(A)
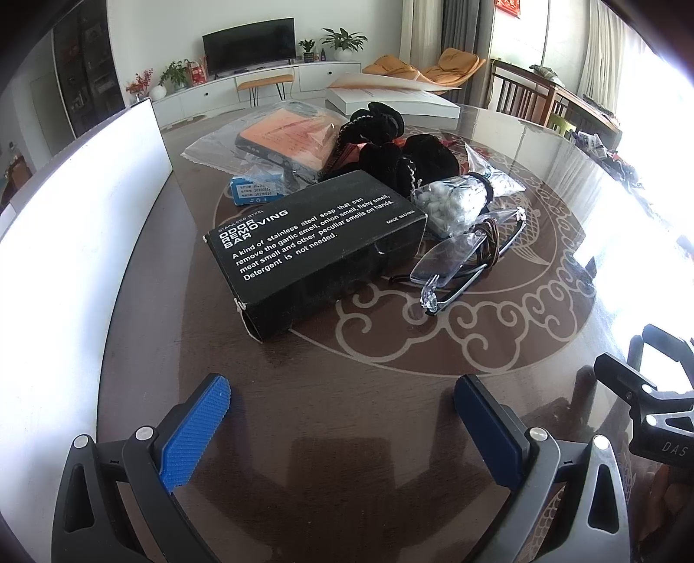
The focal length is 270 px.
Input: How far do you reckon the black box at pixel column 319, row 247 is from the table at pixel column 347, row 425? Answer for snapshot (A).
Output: 7.9 centimeters.
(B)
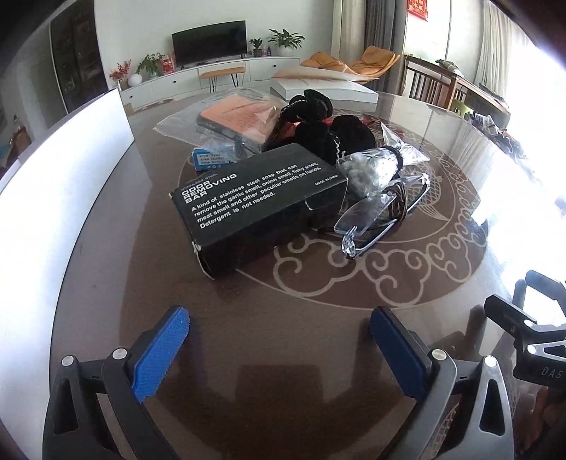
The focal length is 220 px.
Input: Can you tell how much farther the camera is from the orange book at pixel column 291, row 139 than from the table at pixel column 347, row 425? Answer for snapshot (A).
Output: 8.1 centimeters.
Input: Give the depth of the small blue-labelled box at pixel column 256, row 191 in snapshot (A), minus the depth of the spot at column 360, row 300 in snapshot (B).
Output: 6.2 centimeters.
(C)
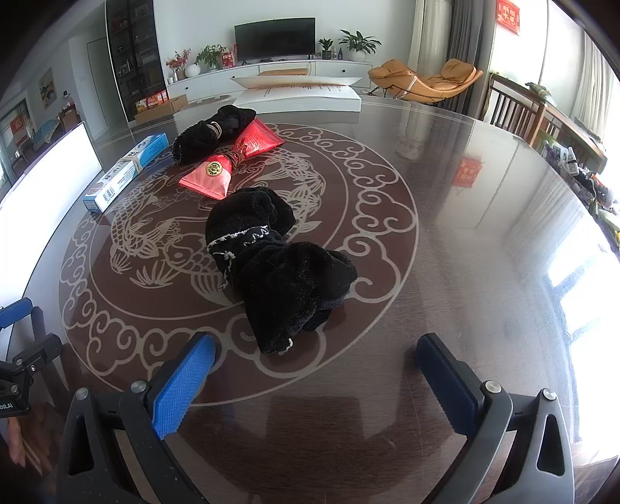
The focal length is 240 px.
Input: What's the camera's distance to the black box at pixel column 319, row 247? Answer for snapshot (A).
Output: 11.7 centimeters.
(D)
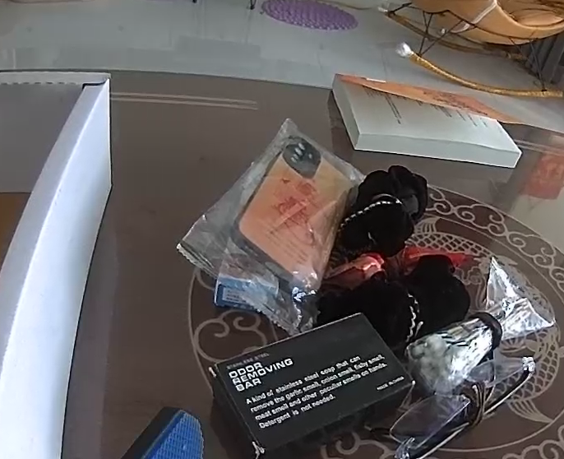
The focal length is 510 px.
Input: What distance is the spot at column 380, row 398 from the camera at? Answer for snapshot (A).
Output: 11.3 centimeters.
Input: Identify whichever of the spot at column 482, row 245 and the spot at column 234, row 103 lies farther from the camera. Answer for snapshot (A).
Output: The spot at column 234, row 103.
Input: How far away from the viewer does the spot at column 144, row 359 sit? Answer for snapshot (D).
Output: 30.8 centimeters.
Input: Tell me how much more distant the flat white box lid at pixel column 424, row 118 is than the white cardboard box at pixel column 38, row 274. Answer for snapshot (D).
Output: 33.0 centimeters.
